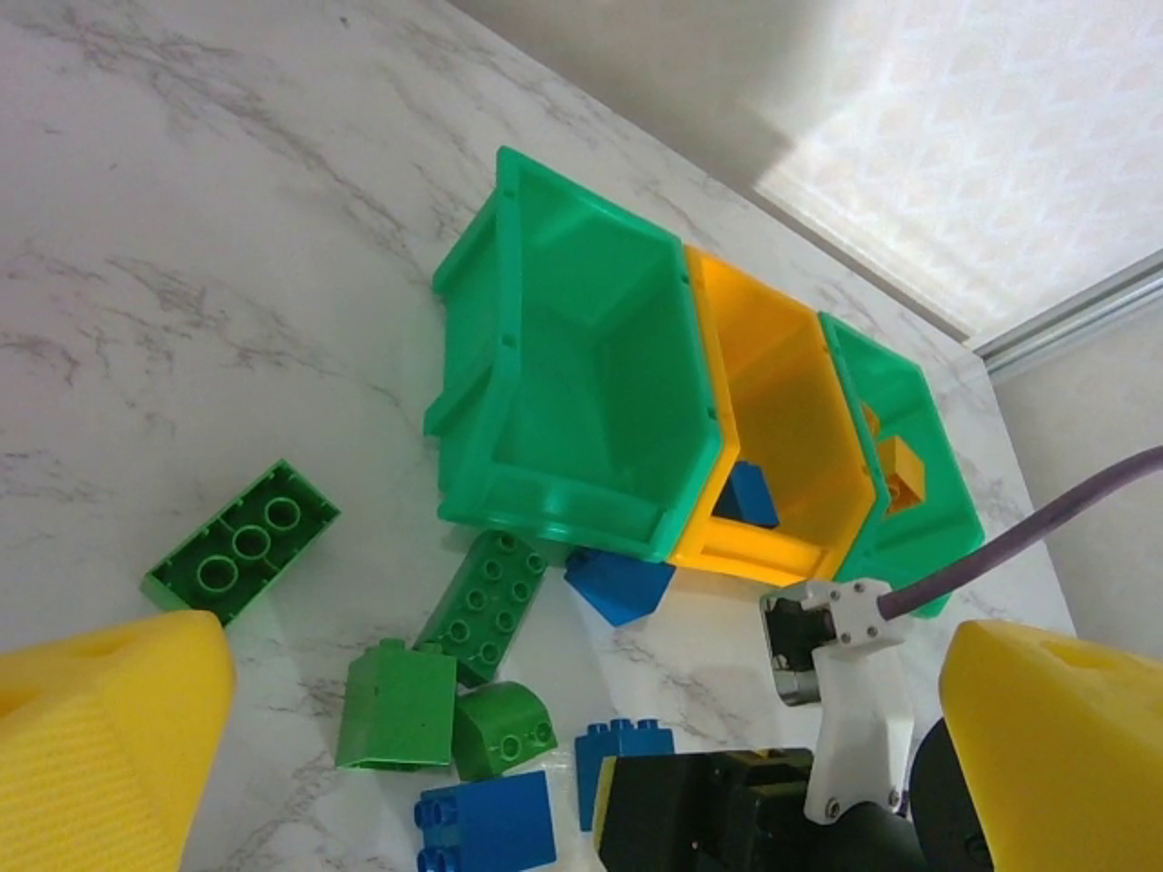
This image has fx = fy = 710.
In this picture, the long green brick at pixel (482,605) is positioned, with respect to the green plate at pixel (242,558), to the right.
For the blue slope at pixel (618,585) to get to the green block at pixel (398,705), it must be dragged across the image to the left.
Along the image's vertical axis, the green block at pixel (398,705) is displaced from the green plate at pixel (242,558) in this direction: down.
